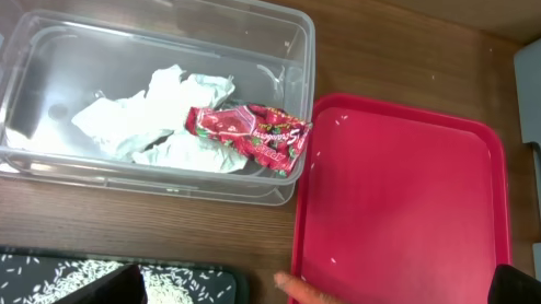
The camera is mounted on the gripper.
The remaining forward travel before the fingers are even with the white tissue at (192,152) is 10.8in.
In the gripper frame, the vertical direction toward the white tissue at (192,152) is down.
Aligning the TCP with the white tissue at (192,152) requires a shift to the left.
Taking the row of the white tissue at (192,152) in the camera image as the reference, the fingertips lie below it.
